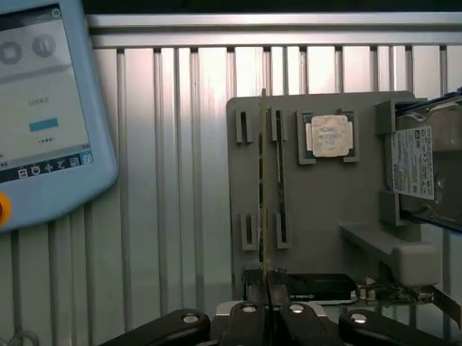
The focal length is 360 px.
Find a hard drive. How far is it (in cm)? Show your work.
Position in the image: (446, 161)
Edge pixels: (446, 227), (448, 94)
Size in the image = sqrt((448 - 446)**2 + (227 - 94)**2) = 133 px
True size ~ 10.4 cm
Depth = focal length * true size / size in the image = 360 * 10.4 / 133 = 28.2 cm
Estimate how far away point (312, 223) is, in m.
0.38
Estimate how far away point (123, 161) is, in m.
0.38
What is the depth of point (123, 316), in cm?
38.3
